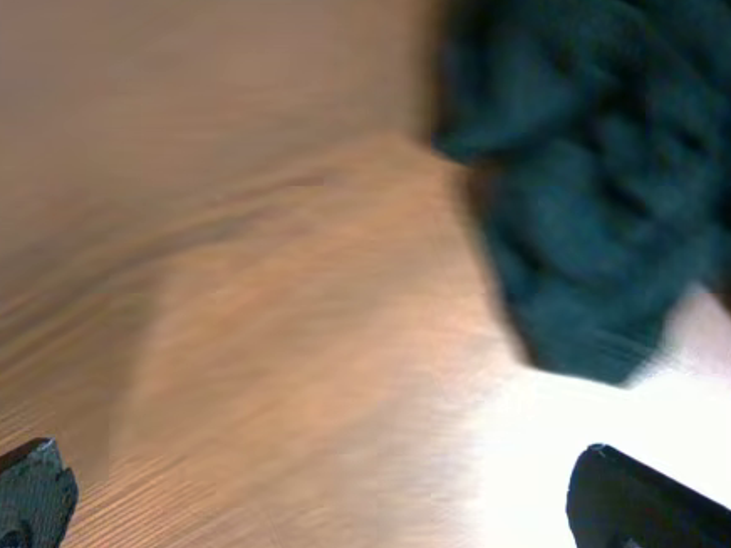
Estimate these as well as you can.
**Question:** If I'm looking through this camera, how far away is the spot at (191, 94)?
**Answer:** Approximately 25.0 cm

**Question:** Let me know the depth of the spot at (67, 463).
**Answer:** Approximately 21.8 cm

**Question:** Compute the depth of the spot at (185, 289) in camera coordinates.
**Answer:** Approximately 23.6 cm

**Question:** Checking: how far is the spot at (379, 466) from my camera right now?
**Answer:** Approximately 23.6 cm

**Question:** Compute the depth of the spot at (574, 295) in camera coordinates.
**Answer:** Approximately 25.9 cm

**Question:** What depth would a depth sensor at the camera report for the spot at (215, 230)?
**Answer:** Approximately 24.2 cm

